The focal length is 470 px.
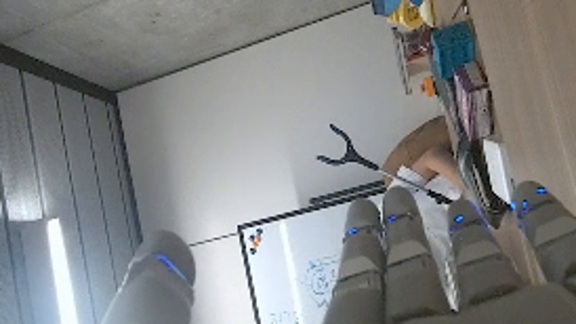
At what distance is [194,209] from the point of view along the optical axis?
253.1cm

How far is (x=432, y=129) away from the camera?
1.885 meters

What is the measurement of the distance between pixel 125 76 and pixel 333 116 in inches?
44.56

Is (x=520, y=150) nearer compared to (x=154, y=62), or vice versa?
(x=520, y=150)

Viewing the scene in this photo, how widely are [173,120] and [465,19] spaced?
2.045 m

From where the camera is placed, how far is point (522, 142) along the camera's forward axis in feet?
1.458

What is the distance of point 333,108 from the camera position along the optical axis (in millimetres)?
2411

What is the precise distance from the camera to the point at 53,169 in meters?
2.083

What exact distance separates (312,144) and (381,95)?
411mm

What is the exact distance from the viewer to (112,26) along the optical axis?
6.799 feet

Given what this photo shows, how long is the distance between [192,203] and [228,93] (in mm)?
580

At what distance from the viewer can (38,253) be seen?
179.4cm

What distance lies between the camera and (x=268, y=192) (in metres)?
2.439

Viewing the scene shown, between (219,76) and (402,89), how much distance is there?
38.37 inches

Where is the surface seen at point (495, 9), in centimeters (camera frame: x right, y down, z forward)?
(19.2, -12.8, 44.4)

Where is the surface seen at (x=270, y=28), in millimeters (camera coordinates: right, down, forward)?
(-92, -620, 2440)

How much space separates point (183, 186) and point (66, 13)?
985 mm

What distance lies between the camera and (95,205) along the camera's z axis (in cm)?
228.2

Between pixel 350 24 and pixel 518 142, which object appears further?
pixel 350 24

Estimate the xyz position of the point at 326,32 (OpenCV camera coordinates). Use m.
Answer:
(0.200, -0.606, 2.462)
